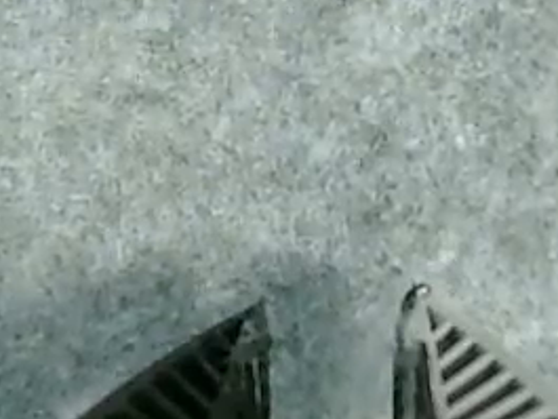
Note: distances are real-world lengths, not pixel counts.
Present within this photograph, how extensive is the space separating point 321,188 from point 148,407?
4.4cm

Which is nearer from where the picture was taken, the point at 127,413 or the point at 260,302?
the point at 127,413

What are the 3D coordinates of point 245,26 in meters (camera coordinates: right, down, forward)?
(-0.005, -0.027, 0.141)

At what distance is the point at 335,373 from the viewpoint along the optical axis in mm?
142

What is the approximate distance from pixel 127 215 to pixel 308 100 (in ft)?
0.110

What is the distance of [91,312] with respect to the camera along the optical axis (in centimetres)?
15.1

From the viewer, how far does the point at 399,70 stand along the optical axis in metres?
0.136

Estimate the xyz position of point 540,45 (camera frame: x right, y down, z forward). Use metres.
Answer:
(0.036, -0.023, 0.131)

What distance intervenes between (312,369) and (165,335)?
24 mm

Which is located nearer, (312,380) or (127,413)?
(127,413)

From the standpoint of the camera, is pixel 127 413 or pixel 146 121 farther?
pixel 146 121

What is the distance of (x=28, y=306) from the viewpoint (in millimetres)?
154

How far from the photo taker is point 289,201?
0.465ft

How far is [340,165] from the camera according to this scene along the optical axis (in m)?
0.140

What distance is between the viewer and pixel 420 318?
119 millimetres

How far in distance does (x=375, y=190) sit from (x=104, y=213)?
0.140 feet

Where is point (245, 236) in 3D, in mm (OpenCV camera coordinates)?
(-5, 4, 144)

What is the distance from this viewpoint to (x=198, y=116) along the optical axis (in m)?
0.144

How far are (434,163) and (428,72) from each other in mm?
13

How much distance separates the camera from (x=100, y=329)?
0.151 metres
